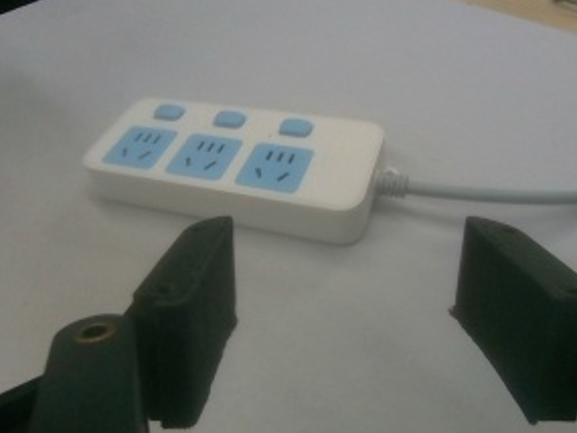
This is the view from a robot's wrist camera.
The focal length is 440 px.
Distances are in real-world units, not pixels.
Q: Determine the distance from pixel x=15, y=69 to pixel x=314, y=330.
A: 14.6 inches
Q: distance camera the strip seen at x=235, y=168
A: 9.3 inches
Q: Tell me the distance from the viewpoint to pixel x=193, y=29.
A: 16.3 inches
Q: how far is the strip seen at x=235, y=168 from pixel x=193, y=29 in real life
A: 9.4 inches
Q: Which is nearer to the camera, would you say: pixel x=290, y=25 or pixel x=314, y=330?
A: pixel x=314, y=330
